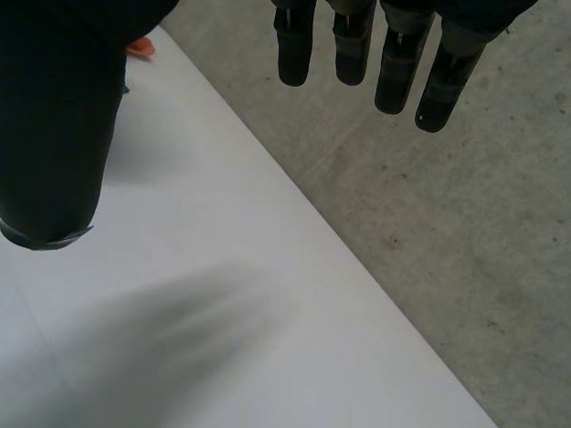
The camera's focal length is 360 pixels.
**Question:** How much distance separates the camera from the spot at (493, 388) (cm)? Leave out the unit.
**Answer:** 59.8

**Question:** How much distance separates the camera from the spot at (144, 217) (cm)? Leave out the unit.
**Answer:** 36.4

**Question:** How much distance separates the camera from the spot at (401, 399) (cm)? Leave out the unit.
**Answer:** 45.4

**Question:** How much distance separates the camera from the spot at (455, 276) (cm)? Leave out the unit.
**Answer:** 61.2

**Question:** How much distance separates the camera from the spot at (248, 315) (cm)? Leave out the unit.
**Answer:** 36.9

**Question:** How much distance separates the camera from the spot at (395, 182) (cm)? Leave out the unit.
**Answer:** 64.6

